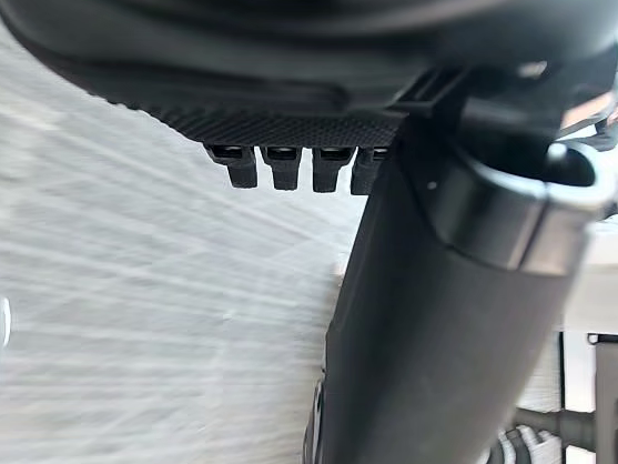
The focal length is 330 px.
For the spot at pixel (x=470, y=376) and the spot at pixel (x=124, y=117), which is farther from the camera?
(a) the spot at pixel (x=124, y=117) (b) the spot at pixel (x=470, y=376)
a
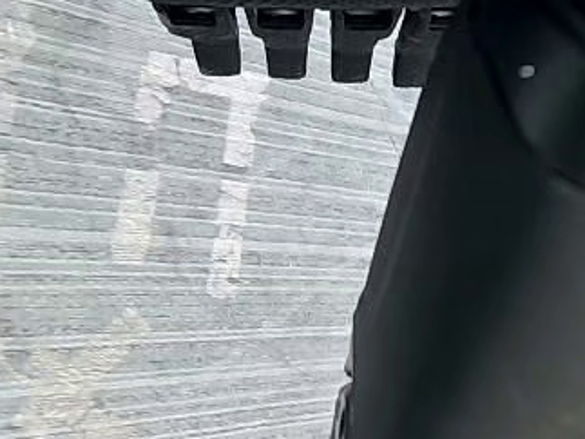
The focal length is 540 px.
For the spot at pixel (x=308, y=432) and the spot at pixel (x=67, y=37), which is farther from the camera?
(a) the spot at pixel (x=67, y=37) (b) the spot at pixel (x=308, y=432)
b
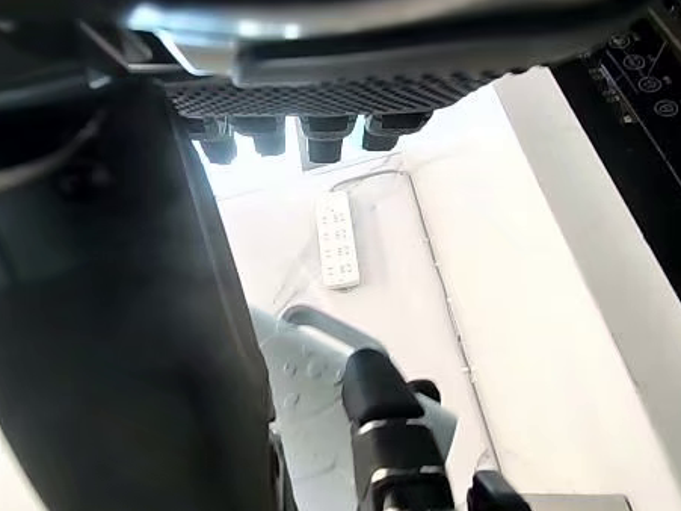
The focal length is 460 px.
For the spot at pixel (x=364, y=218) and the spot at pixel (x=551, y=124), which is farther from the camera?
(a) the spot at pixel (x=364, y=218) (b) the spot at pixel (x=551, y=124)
a
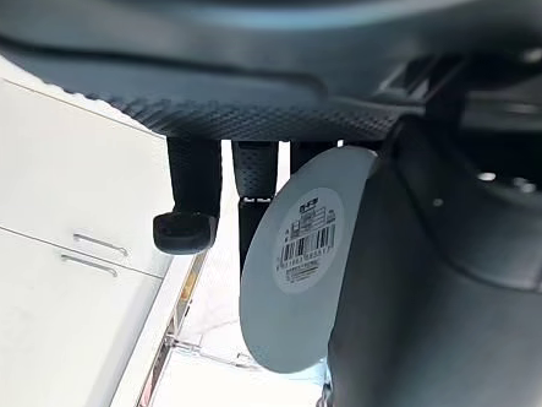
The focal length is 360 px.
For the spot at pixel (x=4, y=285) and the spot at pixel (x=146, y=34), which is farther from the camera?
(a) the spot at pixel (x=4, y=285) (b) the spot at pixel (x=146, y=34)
a
